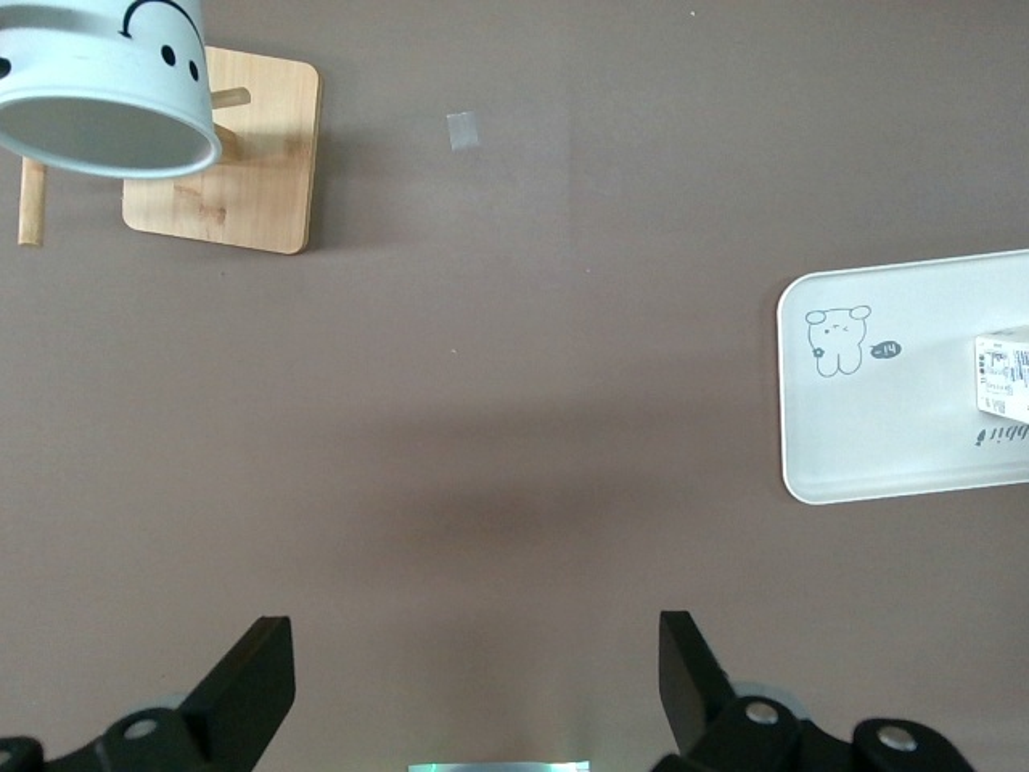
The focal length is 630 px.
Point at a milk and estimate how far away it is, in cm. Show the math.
Position in the image: (1000, 378)
Opposite edges: (1001, 332), (1001, 417)
Size in the image = 417 − 332 = 85 px
Physical size ≈ 7.7 cm
Distance = focal length × physical size / size in the image = 630 × 7.7 / 85 = 57.1 cm
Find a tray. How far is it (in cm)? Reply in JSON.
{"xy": [901, 435], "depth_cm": 58.6}
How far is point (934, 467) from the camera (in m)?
0.591
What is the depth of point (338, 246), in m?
0.557
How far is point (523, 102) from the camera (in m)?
0.534
